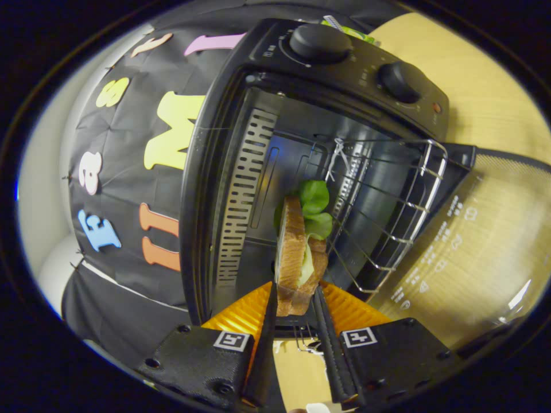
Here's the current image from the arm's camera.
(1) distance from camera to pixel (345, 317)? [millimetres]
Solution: approx. 82 millimetres
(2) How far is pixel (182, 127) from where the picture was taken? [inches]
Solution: approx. 22.7 inches
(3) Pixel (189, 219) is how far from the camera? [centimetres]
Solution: approx. 10.9 centimetres
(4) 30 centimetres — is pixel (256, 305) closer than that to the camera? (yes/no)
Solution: yes
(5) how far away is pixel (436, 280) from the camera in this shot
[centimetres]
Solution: approx. 10.5 centimetres
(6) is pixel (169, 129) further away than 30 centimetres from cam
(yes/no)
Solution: yes
